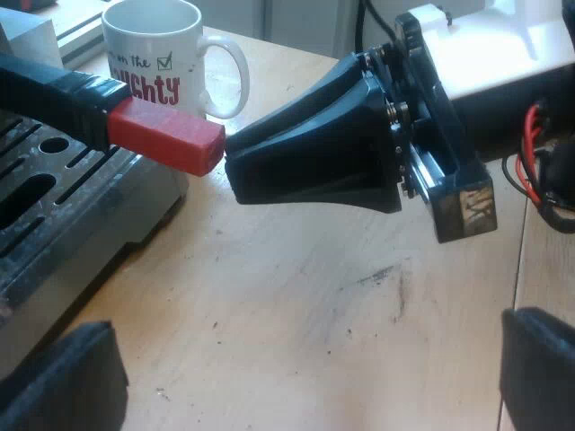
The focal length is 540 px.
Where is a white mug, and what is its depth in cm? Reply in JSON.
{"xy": [153, 54], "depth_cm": 43.7}
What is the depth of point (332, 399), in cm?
31.2
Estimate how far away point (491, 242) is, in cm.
42.0
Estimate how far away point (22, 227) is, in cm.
31.8
